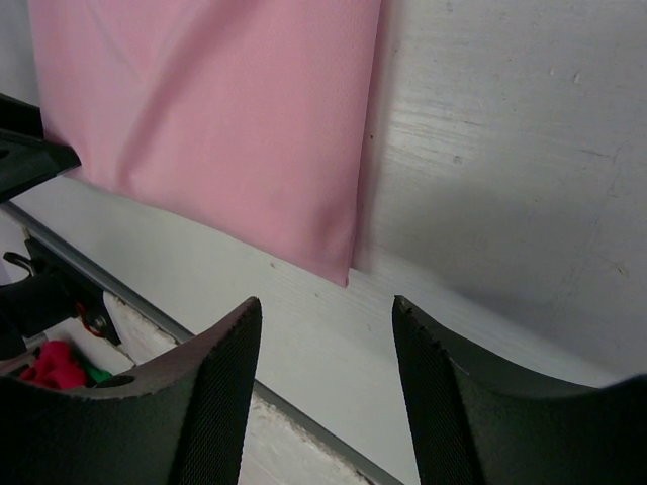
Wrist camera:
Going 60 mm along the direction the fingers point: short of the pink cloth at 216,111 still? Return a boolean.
true
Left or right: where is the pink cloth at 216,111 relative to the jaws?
left
